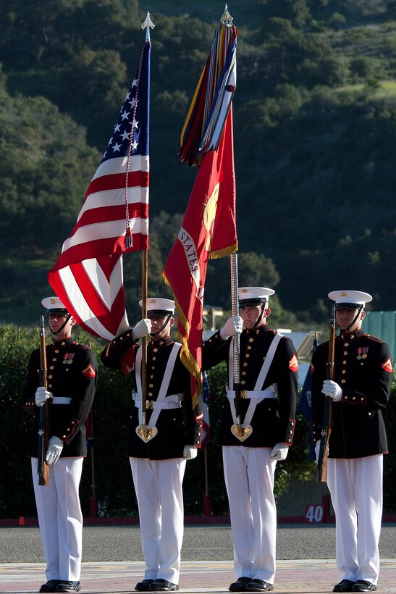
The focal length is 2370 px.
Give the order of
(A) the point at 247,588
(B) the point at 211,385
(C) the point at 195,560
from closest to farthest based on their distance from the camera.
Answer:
1. (A) the point at 247,588
2. (C) the point at 195,560
3. (B) the point at 211,385

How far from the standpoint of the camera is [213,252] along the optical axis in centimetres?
1562

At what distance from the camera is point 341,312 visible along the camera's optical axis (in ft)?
48.6

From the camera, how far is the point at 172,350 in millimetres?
15235

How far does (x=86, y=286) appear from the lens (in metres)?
15.8

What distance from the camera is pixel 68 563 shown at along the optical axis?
14.3m

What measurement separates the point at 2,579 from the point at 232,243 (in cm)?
268

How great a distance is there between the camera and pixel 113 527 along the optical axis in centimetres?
2642

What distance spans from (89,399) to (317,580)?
1.86 m

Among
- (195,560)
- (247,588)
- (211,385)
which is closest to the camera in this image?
(247,588)

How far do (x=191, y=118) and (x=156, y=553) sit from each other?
10.6 feet

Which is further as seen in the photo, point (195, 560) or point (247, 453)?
point (195, 560)

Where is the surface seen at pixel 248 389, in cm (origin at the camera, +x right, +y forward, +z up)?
(32, 1488, -58)

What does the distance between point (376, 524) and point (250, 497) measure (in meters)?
0.83

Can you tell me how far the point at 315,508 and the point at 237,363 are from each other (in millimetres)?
13524

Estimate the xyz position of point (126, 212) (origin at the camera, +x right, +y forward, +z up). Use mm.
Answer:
(-475, 15691, 559)

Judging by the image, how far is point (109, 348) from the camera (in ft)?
49.2

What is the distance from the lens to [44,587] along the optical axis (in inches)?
556

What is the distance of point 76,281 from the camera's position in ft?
51.6

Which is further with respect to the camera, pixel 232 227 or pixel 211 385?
pixel 211 385

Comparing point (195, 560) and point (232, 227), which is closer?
point (232, 227)

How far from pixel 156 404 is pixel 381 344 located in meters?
1.48

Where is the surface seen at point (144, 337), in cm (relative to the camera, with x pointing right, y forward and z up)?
(-33, 1465, -25)
